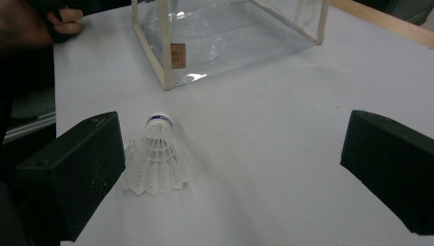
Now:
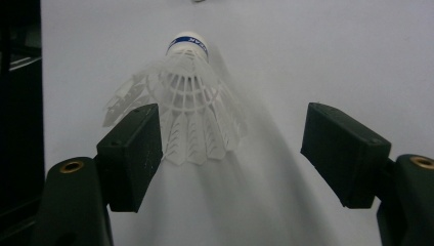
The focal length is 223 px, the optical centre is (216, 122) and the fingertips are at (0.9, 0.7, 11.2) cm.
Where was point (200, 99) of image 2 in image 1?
[167, 153]
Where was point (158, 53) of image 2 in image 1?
[139, 125]
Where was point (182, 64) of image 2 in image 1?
[156, 131]
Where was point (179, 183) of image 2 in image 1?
[153, 206]
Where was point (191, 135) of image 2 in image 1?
[162, 176]
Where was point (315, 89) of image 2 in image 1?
[240, 142]
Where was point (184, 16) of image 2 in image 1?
[157, 101]
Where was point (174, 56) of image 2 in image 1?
[150, 128]
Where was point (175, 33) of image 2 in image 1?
[151, 112]
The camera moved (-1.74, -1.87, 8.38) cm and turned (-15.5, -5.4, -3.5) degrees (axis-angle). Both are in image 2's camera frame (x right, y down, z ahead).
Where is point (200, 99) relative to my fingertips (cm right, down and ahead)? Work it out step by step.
In image 1: (167, 153)
Lens distortion: small
Corrected for the turn = (167, 153) rotated by (15.5, 5.4, 3.5) degrees = (189, 90)
Shift in x = 189 - 200 = -11 px
Pixels from centre = 189 - 216 = -27 px
Depth = (focal length × move right - pixels from centre × move ahead) / shift = (223 × (-1.74) - (-27) × 8.38) / (-11) = (-388.02 - (-226.26)) / (-11) = -161.76 / (-11) = 14.7 cm
Right of the camera = (x - centre x) × depth / focal length = (200 - 216) × 14.7 / 223 = -1.1 cm
Down from the camera = (y - centre y) × depth / focal length = (99 - 122) × 14.7 / 223 = -1.5 cm
From the fingertips = (right, down, depth) - fingertips = (-1.1, -1.5, 14.7) - (0.9, 0.7, 11.2) = (-2.0, -2.2, 3.5) cm
Would closing now pinch that exact spot? no
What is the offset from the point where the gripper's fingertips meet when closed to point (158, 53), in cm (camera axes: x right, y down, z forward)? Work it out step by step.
In image 1: (139, 125)
Lens distortion: small
Corrected for the turn = (139, 125) rotated by (15.5, 5.4, 3.5) degrees = (161, 60)
Shift in y = 60 - 53 = 7 px, too small to triangulate
Estimated depth ≈ 16.6 cm
Right of the camera = (x - centre x) × depth / focal length = (158 - 216) × 16.6 / 223 = -4.3 cm
Down from the camera = (y - centre y) × depth / focal length = (53 - 122) × 16.6 / 223 = -5.1 cm
From the fingertips = (right, down, depth) - fingertips = (-4.3, -5.1, 16.6) - (0.9, 0.7, 11.2) = (-5.2, -5.8, 5.4) cm
Would closing now pinch that exact spot? no
